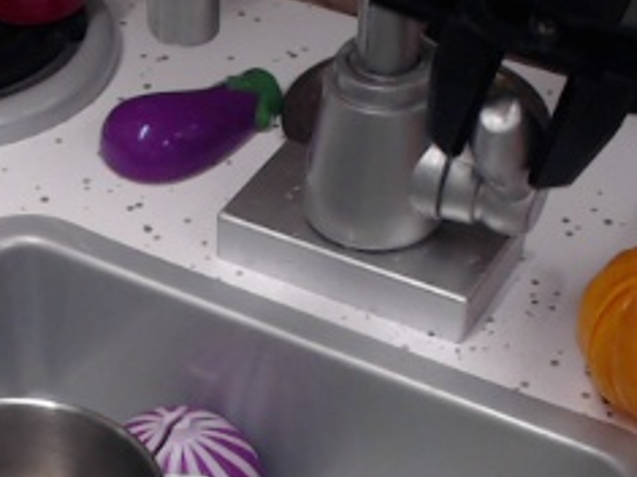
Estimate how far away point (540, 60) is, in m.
0.448
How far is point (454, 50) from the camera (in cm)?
44.6
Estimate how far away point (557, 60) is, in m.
0.446
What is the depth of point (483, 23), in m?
0.437
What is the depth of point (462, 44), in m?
0.443
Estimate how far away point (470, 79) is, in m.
0.452
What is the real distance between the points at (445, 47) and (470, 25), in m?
0.011
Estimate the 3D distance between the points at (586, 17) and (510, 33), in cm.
2.8
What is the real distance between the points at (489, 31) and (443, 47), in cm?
1.4
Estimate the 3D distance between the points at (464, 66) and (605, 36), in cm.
3.8
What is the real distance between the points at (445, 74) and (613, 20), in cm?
5.1
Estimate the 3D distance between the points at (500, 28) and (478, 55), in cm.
0.9
